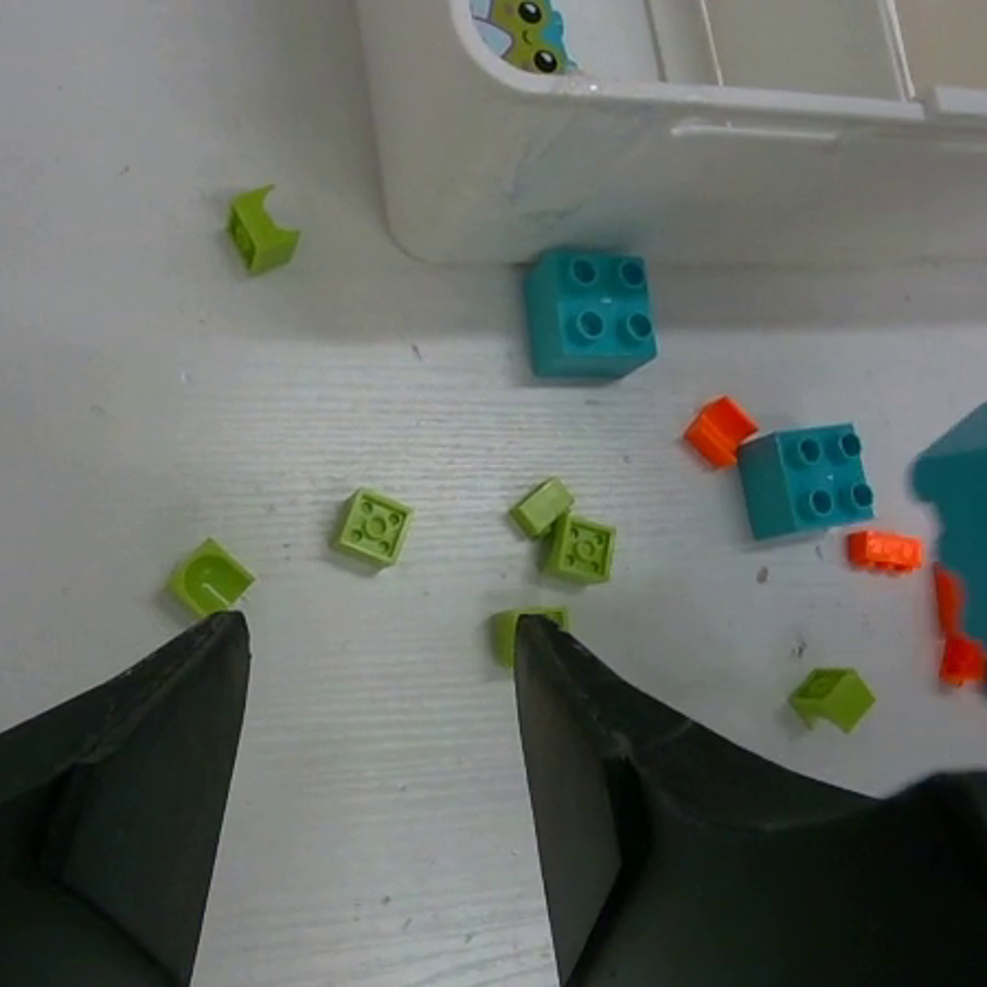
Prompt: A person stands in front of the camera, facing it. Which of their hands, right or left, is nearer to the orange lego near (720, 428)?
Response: left

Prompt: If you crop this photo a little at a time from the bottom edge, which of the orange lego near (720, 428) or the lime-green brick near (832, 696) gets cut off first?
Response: the lime-green brick

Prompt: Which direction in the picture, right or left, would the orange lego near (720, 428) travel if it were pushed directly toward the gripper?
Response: left

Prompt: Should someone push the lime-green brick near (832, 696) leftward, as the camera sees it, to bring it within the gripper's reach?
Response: yes

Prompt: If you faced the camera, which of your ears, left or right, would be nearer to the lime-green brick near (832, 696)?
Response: left

